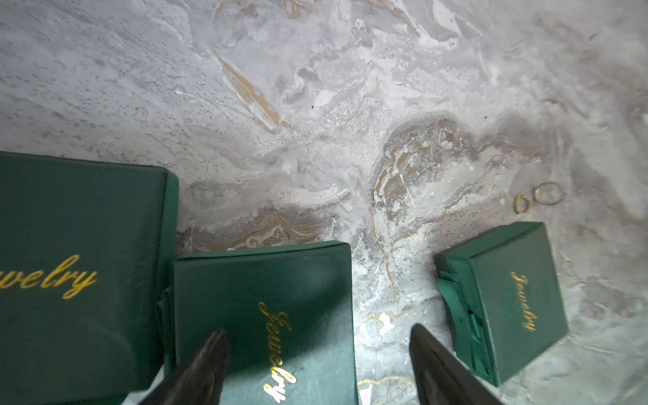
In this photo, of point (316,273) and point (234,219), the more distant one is point (234,219).
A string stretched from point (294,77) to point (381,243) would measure 12.2 cm.
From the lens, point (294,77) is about 14.9 cm away.
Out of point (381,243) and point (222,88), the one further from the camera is point (381,243).
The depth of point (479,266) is 14.7 cm.
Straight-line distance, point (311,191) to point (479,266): 11.9 cm.
